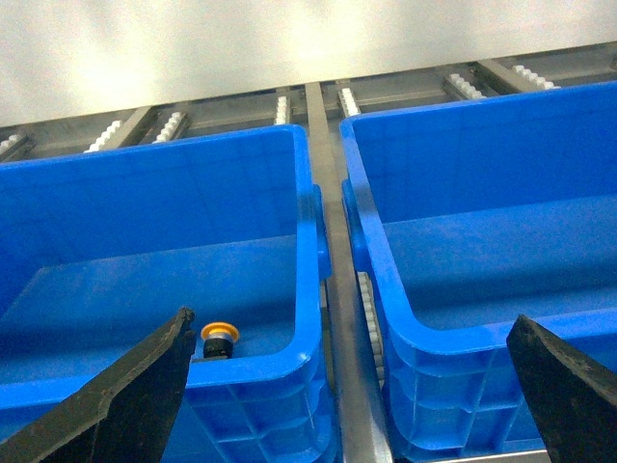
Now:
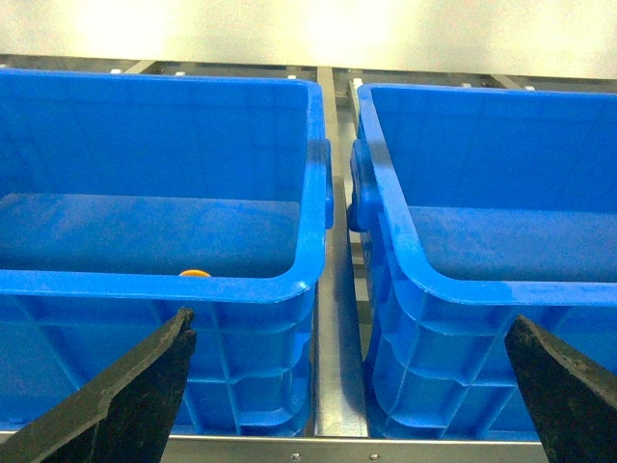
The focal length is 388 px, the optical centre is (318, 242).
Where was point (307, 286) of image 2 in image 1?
[307, 357]
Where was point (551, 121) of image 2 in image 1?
[534, 120]
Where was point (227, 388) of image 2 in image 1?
[256, 442]
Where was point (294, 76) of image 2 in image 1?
[284, 98]
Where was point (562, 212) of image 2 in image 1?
[562, 201]
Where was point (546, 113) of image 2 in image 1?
[526, 114]
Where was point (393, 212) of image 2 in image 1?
[380, 264]
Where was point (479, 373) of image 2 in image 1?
[481, 401]
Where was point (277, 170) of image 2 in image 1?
[278, 208]
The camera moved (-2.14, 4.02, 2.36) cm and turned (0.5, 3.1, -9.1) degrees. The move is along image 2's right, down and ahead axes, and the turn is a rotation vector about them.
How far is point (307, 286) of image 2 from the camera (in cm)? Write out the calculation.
Match in image 1: (307, 357)
Lens distortion: small
Without the rotation = (307, 357) rotated by (-0.5, -3.1, 9.1) degrees = (267, 356)
Disparity in y = 356 - 286 = 70 px
Pixels from centre = 356 - 242 = 114 px
Depth = (focal length * move down - pixels from centre * move ahead) / disparity = (388 * 4.02 - 114 * 2.36) / 70 = (1559.76 - 269.04) / 70 = 1290.72 / 70 = 18.4 cm
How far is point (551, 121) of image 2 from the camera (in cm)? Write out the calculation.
Match in image 1: (534, 120)
Lens distortion: small
Without the rotation = (534, 120) rotated by (-0.5, -3.1, 9.1) degrees = (522, 160)
Disparity in y = 160 - 121 = 39 px
Pixels from centre = 160 - 242 = -82 px
Depth = (focal length * move down - pixels from centre * move ahead) / disparity = (388 * 4.02 - (-82) * 2.36) / 39 = (1559.76 - (-193.52)) / 39 = 1753.28 / 39 = 45.0 cm
